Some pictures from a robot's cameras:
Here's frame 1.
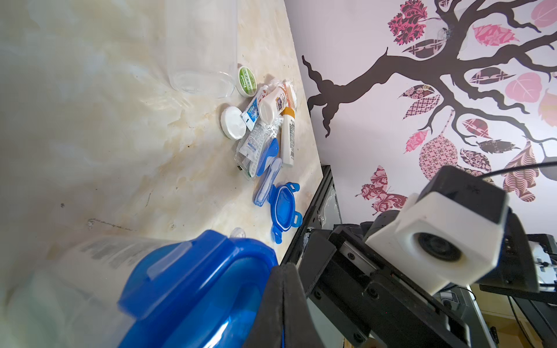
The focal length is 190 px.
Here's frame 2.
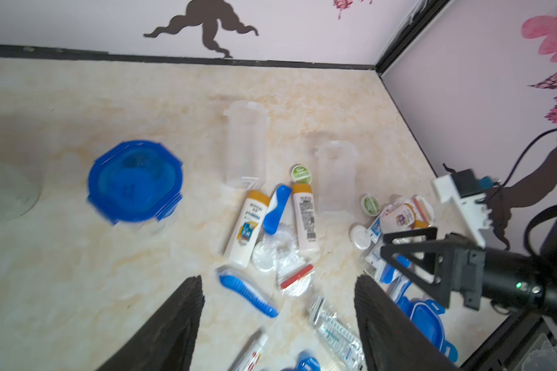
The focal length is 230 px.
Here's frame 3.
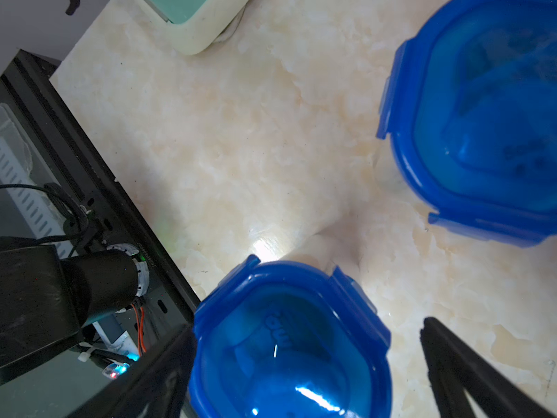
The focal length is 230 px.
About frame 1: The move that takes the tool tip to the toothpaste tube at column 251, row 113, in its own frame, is 47 millimeters left, 18 millimeters up and 253 millimeters forward.
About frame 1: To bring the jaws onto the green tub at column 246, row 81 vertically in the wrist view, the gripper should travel 61 millimeters up.
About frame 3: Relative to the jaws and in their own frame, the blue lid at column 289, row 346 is 8 millimeters left, 1 millimeter down and 4 millimeters back.
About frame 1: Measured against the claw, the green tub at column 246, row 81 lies left.
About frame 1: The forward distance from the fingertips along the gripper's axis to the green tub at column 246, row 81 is 288 millimeters.
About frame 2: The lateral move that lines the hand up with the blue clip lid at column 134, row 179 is 146 millimeters left.
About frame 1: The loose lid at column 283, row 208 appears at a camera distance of 402 millimeters.
